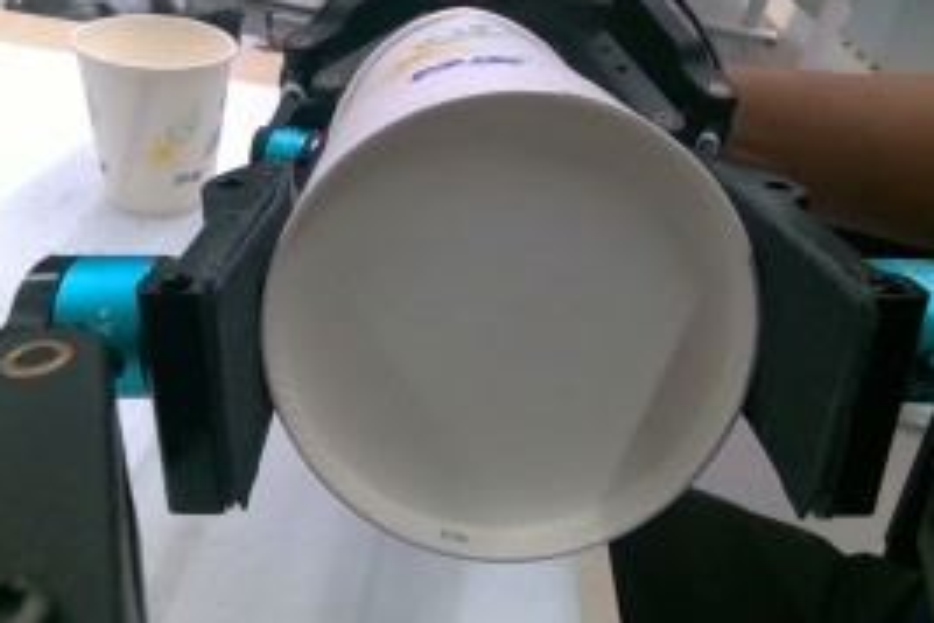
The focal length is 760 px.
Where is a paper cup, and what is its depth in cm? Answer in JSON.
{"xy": [162, 78], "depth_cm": 32.6}
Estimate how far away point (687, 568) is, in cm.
36.1
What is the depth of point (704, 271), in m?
0.08
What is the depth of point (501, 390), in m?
0.09
